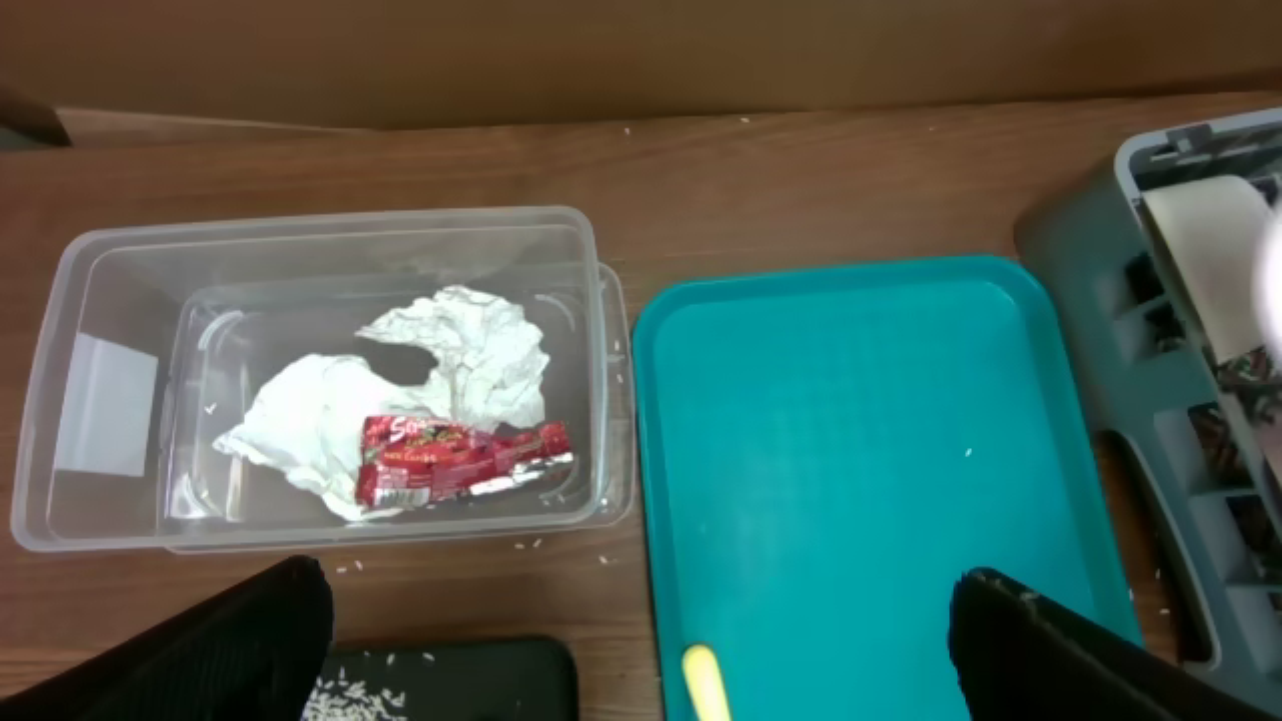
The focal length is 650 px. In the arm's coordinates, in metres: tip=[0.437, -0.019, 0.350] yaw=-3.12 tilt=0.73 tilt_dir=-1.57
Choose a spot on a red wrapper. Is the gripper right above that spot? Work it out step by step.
Red wrapper: pixel (461, 459)
Going straight down, the gripper lands at: (632, 557)
Offset right in the image ≈ -0.109 m
Offset up in the image ≈ 0.059 m
Image right, in the arm's axes = (cos(yaw), sin(yaw)) = (cos(-3.12), sin(-3.12)) = (-1.000, -0.022)
Image up, in the arm's axes = (-sin(yaw), cos(yaw)) = (0.022, -1.000)
Move = offset right · image right + offset up · image up = -0.109 · (-1.000, -0.022) + 0.059 · (0.022, -1.000) = (0.110, -0.057) m
New position = tip + move = (0.437, -0.019) + (0.110, -0.057) = (0.547, -0.076) m
Distance to move = √(0.110² + (-0.057)²) = 0.124 m
Lined up (within 0.02 m)? 0.124 ≥ 0.02, so no
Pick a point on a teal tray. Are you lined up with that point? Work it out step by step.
Teal tray: pixel (862, 461)
Going straight down, the gripper lands at: (632, 557)
Offset right in the image ≈ 0.158 m
Offset up in the image ≈ 0.065 m
Image right, in the arm's axes = (cos(yaw), sin(yaw)) = (cos(-3.12), sin(-3.12)) = (-1.000, -0.022)
Image up, in the arm's axes = (-sin(yaw), cos(yaw)) = (0.022, -1.000)
Move = offset right · image right + offset up · image up = 0.158 · (-1.000, -0.022) + 0.065 · (0.022, -1.000) = (-0.157, -0.068) m
New position = tip + move = (0.437, -0.019) + (-0.157, -0.068) = (0.280, -0.087) m
Distance to move = √((-0.157)² + (-0.068)²) = 0.171 m
Lined up (within 0.02 m)? 0.171 ≥ 0.02, so no
